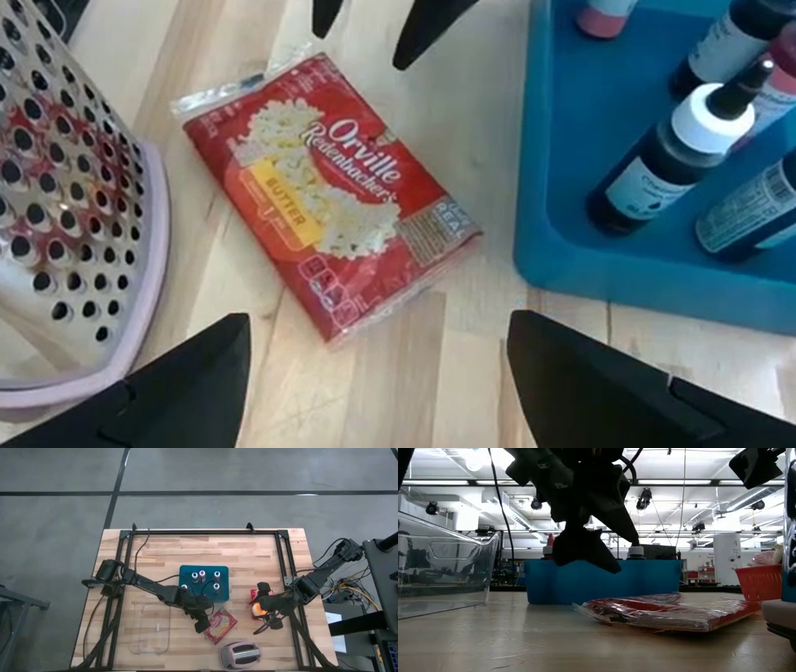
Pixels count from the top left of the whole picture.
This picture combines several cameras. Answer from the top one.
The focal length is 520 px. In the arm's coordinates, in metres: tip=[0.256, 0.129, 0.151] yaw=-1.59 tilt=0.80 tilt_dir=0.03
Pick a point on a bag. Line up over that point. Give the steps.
Bag: pixel (331, 193)
Where the gripper would land: (381, 430)
Offset right in the image ≈ -0.024 m
Offset up in the image ≈ 0.126 m
Image right, in the arm's axes = (cos(yaw), sin(yaw)) = (cos(-1.59), sin(-1.59)) = (-0.019, -1.000)
Image up, in the arm's axes = (-sin(yaw), cos(yaw)) = (1.000, -0.019)
Move = offset right × image right + offset up × image up = -0.024 × (-0.019, -1.000) + 0.126 × (1.000, -0.019) = (0.126, 0.022) m
Goal = tip + move = (0.256, 0.129) + (0.126, 0.022) = (0.382, 0.151) m
Length of the move = √(0.126² + 0.022²) = 0.128 m
Lined up before the move (within 0.02 m)? 0.128 ≥ 0.02, so no
